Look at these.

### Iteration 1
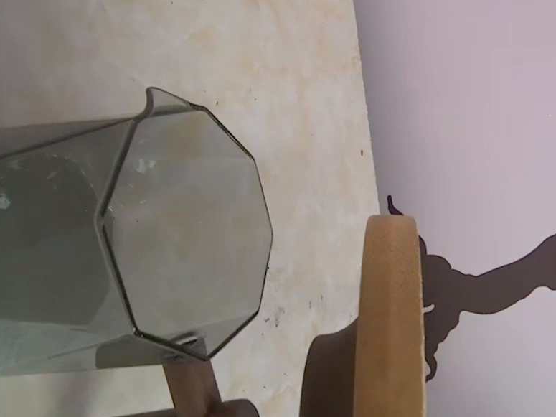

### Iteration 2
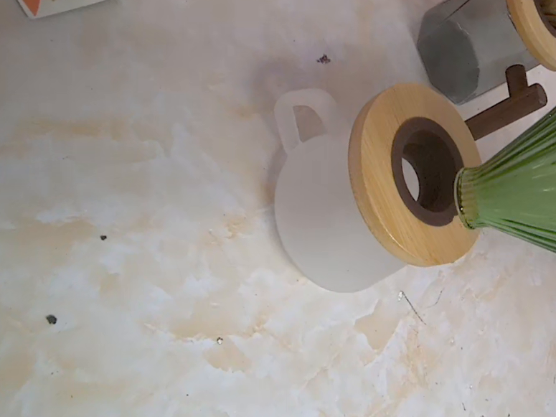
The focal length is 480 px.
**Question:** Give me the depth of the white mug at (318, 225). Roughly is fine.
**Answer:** 28 centimeters.

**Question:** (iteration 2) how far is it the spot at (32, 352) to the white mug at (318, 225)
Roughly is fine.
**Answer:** 15 centimeters.

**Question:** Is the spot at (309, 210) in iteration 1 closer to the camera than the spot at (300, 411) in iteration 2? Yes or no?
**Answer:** No.

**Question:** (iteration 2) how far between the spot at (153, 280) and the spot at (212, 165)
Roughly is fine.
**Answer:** 7 centimeters.

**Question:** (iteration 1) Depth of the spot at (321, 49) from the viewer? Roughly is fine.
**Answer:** 50 centimeters.

